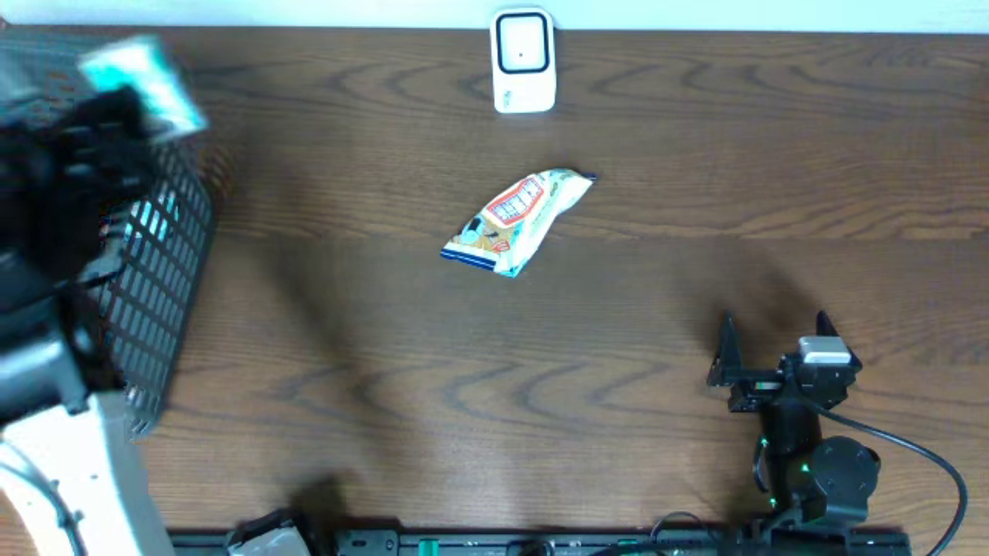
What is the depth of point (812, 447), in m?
0.605
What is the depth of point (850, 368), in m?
0.698
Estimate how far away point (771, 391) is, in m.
0.691
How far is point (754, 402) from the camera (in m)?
0.712
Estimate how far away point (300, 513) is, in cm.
71.4
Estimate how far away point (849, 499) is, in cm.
58.2
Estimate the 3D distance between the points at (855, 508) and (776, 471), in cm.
10.2
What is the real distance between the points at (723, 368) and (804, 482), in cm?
13.2
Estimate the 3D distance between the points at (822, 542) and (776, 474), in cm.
6.9
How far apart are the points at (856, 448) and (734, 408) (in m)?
0.147
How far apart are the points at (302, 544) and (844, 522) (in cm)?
49.0
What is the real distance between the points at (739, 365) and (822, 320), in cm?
11.7
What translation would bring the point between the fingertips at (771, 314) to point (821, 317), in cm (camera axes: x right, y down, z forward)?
4.7, 0.3, -1.4
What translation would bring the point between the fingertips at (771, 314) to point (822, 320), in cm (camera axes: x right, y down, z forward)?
4.7, 0.6, -1.8
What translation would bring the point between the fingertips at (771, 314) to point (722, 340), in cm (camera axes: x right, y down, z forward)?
-5.4, 2.8, -0.3
